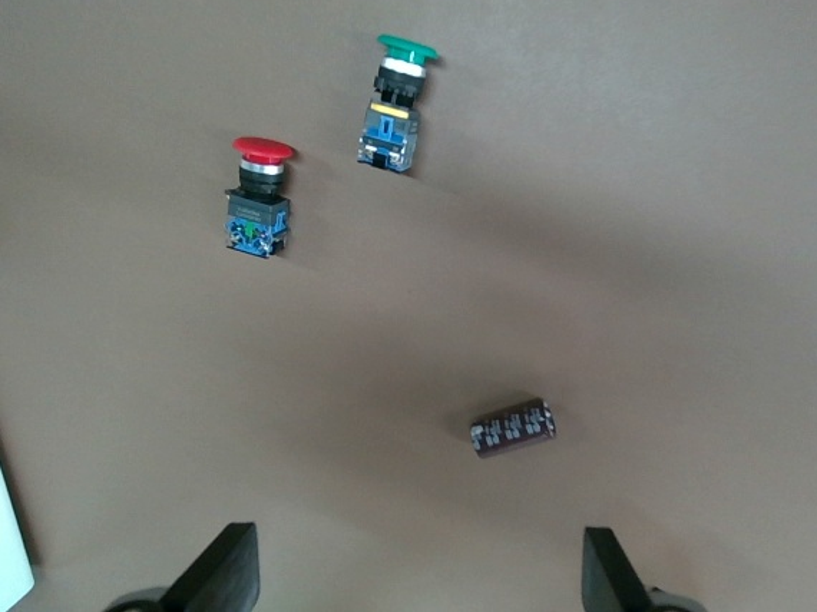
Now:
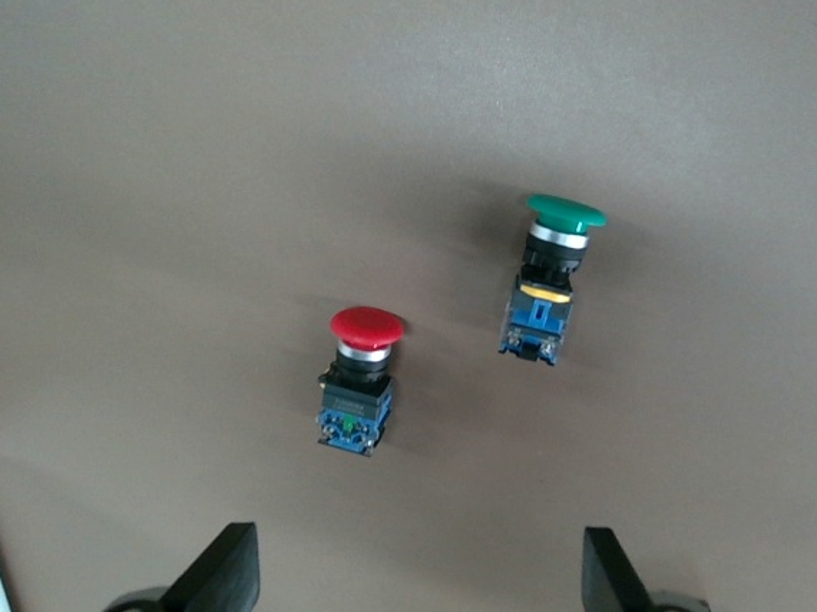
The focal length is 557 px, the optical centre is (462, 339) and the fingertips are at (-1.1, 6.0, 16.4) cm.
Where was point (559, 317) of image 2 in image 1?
[401, 131]
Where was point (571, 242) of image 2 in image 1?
[410, 70]
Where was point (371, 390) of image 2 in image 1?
[267, 200]
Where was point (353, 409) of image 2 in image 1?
[252, 216]
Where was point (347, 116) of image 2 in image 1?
out of view
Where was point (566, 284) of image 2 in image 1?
[407, 106]
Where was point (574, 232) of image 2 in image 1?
[411, 61]
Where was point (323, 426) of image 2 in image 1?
[229, 233]
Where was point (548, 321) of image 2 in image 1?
[392, 135]
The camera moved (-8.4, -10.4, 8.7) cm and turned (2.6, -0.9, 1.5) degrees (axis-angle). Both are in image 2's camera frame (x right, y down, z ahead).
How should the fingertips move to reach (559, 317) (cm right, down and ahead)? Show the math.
In image 1: (401, 131)
Lens distortion: small
With the camera's turn undone = (401, 131) rotated by (-2.6, 0.9, -1.5) degrees = (406, 161)
Parallax in y = 161 - 317 = -156 px
Pixels from centre = 161 - 339 = -178 px
Depth = (focal length × move down - pixels from centre × move ahead) / parallax = (557 × (-10.4) - (-178) × 8.7) / (-156) = (-5792.8 - (-1548.6)) / (-156) = -4244.2 / (-156) = 27.2 cm
Right of the camera = (x - centre x) × depth / focal length = (559 - 462) × 27.2 / 557 = 4.7 cm
Down from the camera = (y - centre y) × depth / focal length = (317 - 339) × 27.2 / 557 = -1.1 cm
From the fingertips = (right, down, depth) - fingertips = (4.7, -1.1, 27.2) - (-1.1, 6.0, 16.4) = (5.8, -7.1, 10.8) cm
Between the fingers? no
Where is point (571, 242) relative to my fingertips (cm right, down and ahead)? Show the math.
In image 1: (410, 70)
Lens distortion: small
With the camera's turn undone = (410, 70) rotated by (-2.6, 0.9, -1.5) degrees = (413, 102)
Parallax in x = 413 - 571 = -158 px
Pixels from centre = 413 - 462 = -49 px
Depth = (focal length × move right - pixels from centre × move ahead) / parallax = (557 × (-8.4) - (-49) × 8.7) / (-158) = (-4678.8 - (-426.3)) / (-158) = -4252.5 / (-158) = 26.9 cm
Right of the camera = (x - centre x) × depth / focal length = (571 - 462) × 26.9 / 557 = 5.3 cm
Down from the camera = (y - centre y) × depth / focal length = (242 - 339) × 26.9 / 557 = -4.7 cm
From the fingertips = (right, down, depth) - fingertips = (5.3, -4.7, 26.9) - (-1.1, 6.0, 16.4) = (6.4, -10.7, 10.5) cm
Between the fingers? no
